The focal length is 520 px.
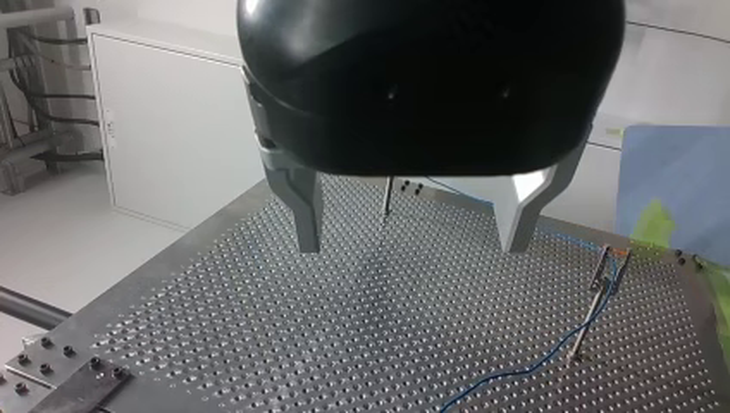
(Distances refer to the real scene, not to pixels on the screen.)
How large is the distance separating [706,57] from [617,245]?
77.4cm

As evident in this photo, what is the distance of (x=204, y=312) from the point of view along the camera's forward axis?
0.667 metres

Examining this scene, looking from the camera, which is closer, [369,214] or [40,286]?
[369,214]

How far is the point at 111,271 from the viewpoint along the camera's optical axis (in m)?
1.803

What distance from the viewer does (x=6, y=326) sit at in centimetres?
158.2

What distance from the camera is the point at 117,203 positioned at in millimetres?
2084

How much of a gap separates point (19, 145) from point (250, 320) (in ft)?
6.359

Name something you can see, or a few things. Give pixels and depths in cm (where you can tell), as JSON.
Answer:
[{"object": "clip post", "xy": [600, 288], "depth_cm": 63.6}, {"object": "cable", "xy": [517, 372]}]

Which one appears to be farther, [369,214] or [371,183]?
[371,183]

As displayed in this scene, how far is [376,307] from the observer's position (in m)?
0.720

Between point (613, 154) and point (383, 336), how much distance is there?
0.987m

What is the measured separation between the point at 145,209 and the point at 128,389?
1.645m

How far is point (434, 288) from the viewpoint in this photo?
2.556 ft

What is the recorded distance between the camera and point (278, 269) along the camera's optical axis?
2.517 feet

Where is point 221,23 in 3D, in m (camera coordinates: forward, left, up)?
(1.840, 0.525, 0.700)

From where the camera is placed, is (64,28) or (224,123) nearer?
(224,123)

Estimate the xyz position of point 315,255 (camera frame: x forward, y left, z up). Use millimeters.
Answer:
(811, 86, -51)

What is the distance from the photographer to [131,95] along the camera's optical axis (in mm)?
1824
